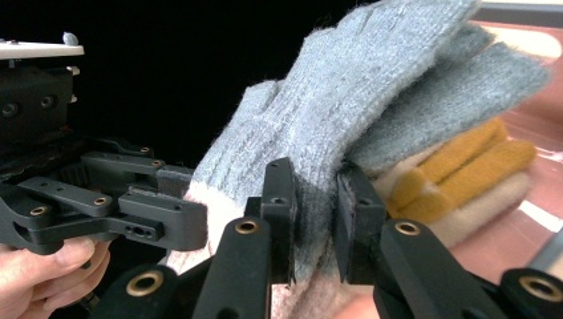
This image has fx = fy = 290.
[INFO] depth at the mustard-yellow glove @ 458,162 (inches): 7.5
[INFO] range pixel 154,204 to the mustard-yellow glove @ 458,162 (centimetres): 18.7
